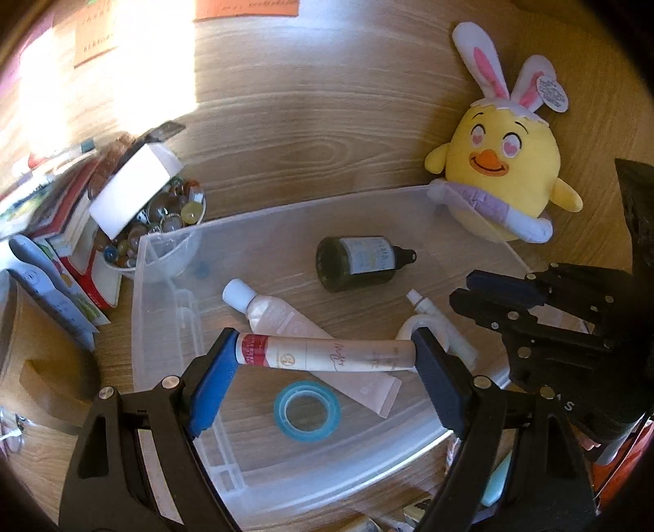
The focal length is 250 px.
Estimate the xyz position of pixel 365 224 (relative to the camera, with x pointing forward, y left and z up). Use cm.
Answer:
(20.3, -3.2, 3.3)

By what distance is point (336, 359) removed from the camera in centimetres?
10.3

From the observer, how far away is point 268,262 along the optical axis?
19.1cm

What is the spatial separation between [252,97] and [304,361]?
0.717 feet

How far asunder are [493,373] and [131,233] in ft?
1.033

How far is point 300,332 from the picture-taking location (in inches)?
6.50

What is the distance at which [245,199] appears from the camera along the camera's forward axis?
0.850ft

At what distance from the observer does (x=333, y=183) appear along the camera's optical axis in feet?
0.959

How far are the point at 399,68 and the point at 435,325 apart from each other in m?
0.259

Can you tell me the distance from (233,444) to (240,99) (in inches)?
10.70

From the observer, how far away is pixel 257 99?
18.8 centimetres

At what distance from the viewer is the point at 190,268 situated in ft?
0.539

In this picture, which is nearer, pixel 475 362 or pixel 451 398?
pixel 451 398

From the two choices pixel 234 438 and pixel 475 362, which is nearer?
pixel 234 438

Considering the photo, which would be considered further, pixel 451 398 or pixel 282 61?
pixel 282 61

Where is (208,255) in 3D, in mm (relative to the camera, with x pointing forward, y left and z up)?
(162, 83, 7)

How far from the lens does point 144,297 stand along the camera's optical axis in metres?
0.106

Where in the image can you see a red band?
[255,350]

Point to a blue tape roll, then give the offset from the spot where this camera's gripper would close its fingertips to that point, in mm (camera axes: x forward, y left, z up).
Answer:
[307,409], offset (11, 13, -59)

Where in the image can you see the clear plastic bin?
(286, 209)
